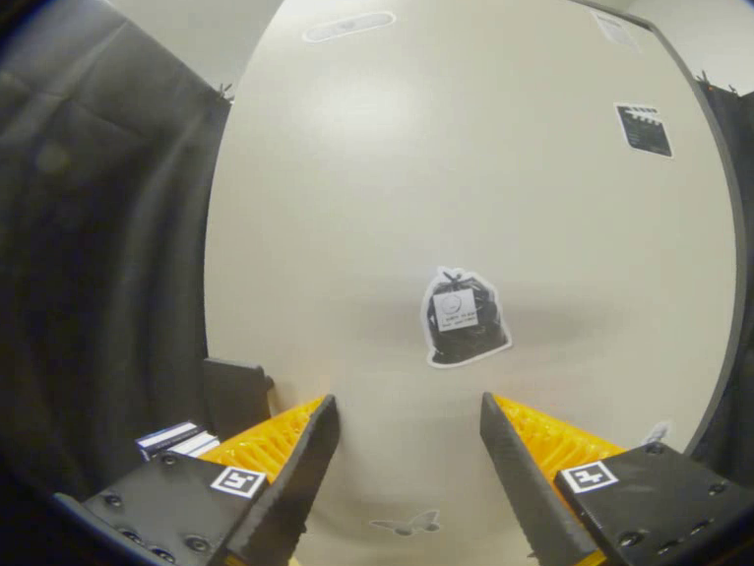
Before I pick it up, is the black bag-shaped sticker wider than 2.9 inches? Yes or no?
No.
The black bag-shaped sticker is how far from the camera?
The camera is 5.7 inches from the black bag-shaped sticker.
